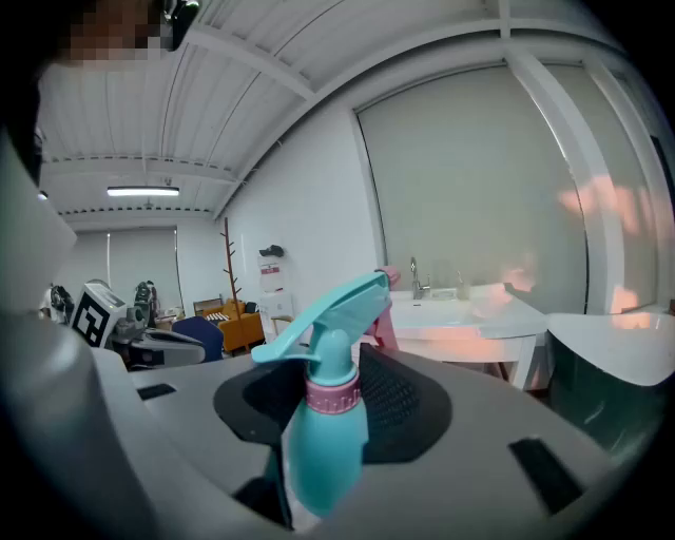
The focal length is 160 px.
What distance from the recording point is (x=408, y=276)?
1.11 meters

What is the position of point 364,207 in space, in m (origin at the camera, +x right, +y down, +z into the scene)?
(0.186, -0.439, 1.111)

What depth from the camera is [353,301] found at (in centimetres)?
9.2

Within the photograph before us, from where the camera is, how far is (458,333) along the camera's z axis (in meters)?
0.44

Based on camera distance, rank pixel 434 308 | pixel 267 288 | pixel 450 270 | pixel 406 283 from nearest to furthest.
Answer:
1. pixel 434 308
2. pixel 450 270
3. pixel 406 283
4. pixel 267 288

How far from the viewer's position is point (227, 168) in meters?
2.02

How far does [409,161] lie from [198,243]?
13.723 feet

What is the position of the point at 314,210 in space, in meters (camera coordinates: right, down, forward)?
(-0.218, -0.520, 1.397)

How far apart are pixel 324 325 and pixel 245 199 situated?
292.7 cm

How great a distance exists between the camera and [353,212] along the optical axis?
3.832ft

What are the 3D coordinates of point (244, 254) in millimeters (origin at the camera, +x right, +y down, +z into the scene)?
(-1557, -210, 2396)

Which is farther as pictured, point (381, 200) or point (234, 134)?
point (234, 134)

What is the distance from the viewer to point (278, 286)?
5.446 ft

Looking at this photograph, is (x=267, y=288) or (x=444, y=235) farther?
(x=267, y=288)

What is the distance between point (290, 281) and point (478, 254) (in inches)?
65.67

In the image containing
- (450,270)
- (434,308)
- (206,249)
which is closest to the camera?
(434,308)

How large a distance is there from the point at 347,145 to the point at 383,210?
25.23 inches

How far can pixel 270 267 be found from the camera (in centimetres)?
157.9

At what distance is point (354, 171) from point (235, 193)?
103.89 inches

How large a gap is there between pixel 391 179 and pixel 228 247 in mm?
1629

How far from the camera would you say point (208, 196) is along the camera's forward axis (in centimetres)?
252.7

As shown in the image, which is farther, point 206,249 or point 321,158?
point 206,249

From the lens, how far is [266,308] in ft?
4.94
